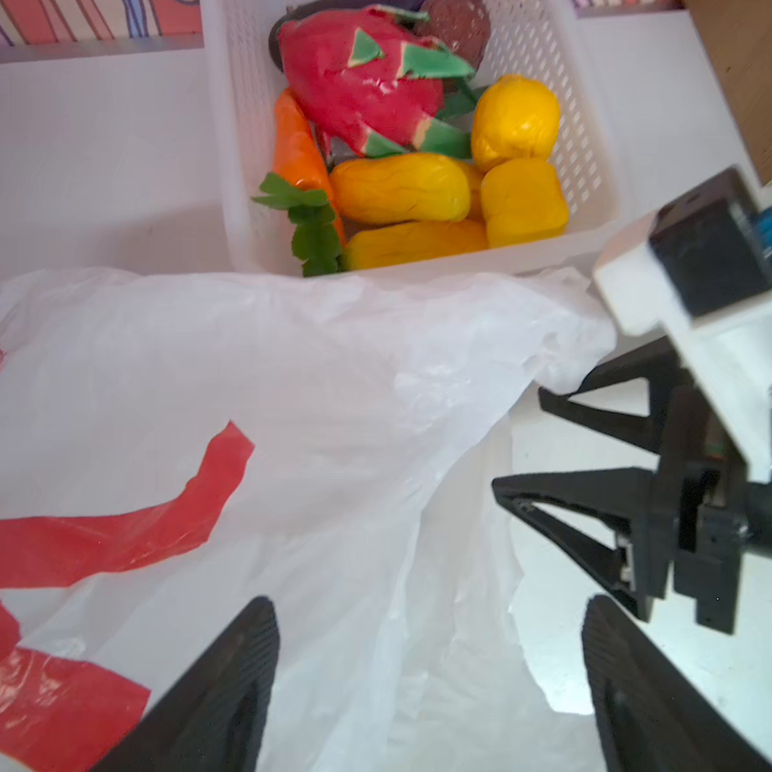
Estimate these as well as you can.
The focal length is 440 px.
From the camera's viewpoint, would 'go left of the carrot' be a good hint for finding the lemons?

no

To drag the carrot away from the lemons, should I pull it rightward in the picture?

no

